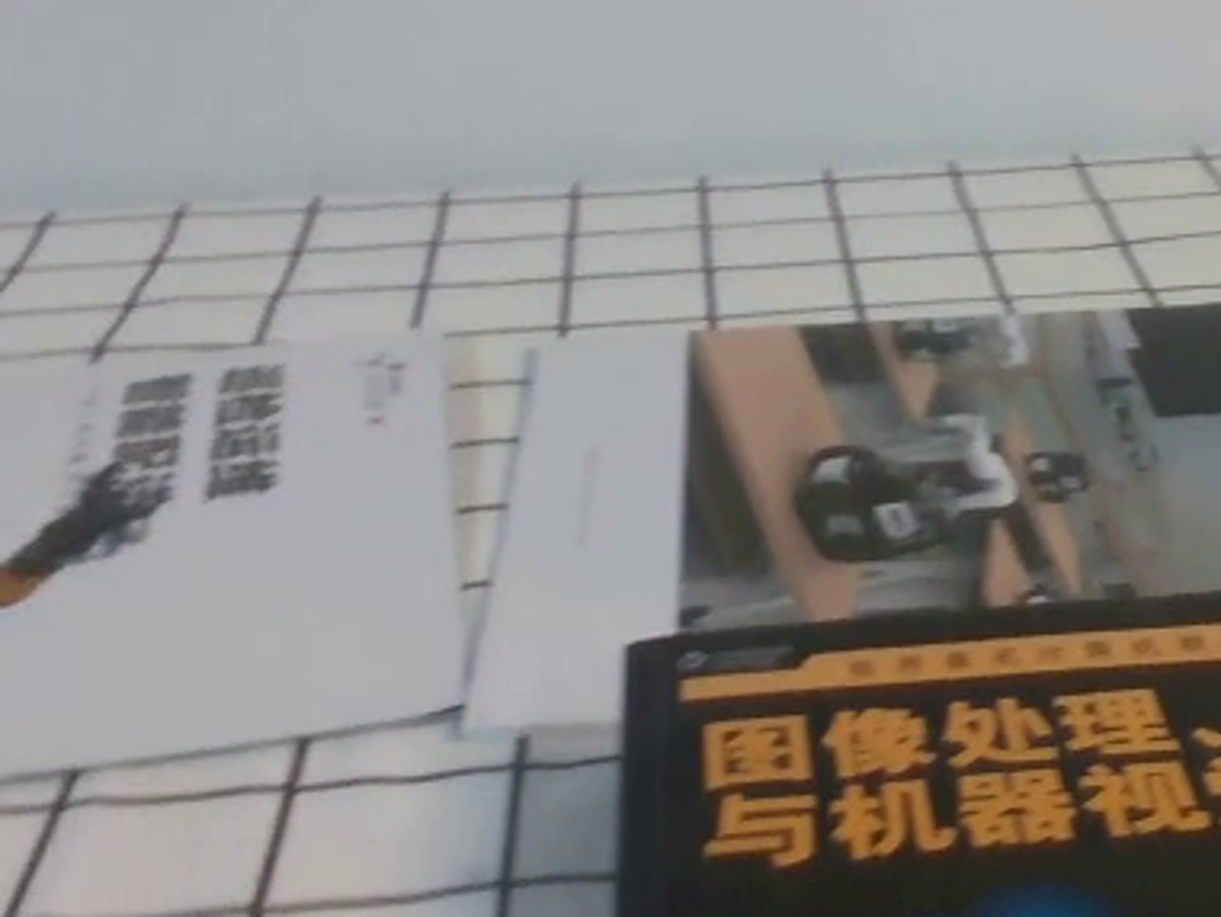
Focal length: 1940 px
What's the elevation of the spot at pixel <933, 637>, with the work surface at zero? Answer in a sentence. Its height is 34 mm.
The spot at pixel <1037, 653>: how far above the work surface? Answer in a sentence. Its height is 34 mm.
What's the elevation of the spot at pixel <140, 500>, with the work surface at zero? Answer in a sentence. It's 0 mm up.
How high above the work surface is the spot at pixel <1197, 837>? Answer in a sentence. Its height is 34 mm.
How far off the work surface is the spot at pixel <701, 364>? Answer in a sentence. It's 0 mm up.
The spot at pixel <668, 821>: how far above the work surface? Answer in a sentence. Its height is 32 mm.
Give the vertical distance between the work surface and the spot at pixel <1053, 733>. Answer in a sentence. It's 34 mm up.
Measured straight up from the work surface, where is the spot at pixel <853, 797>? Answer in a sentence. Its height is 33 mm.
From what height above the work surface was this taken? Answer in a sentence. It's 257 mm up.
